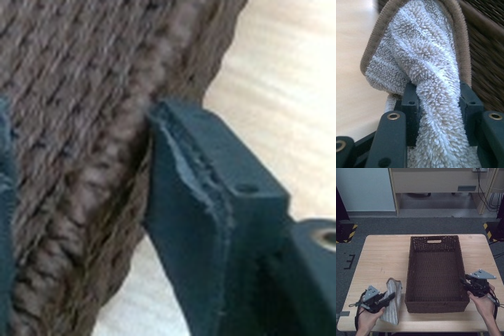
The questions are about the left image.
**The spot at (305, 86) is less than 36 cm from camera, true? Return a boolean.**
True

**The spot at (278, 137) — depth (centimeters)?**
27.0 cm

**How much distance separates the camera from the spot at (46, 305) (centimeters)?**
8.4 cm

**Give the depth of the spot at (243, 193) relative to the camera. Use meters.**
0.077 m

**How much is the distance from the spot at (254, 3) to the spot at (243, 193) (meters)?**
0.258 m

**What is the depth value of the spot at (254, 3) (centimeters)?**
31.6 cm

